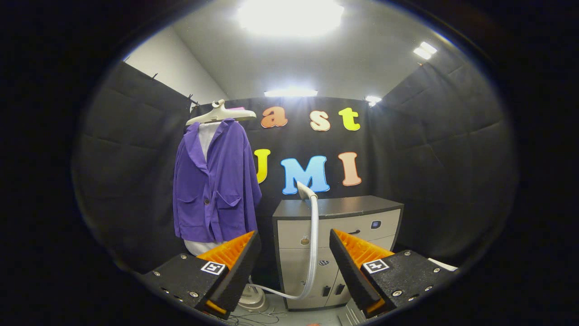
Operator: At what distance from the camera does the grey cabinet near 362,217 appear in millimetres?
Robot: That's 488 millimetres.
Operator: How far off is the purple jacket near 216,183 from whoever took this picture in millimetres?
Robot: 498 millimetres.
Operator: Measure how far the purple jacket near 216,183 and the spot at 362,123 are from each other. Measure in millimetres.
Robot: It comes to 1263 millimetres.
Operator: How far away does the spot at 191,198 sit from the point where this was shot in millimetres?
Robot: The depth is 503 millimetres.
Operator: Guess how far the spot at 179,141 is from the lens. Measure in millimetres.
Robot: The camera is 1026 millimetres from the spot at 179,141.
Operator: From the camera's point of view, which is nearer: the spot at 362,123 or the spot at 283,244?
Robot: The spot at 283,244, it seems.
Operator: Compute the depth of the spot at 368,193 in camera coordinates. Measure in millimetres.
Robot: It's roughly 1066 millimetres from the lens.
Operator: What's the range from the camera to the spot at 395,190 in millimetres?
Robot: It's 902 millimetres away.
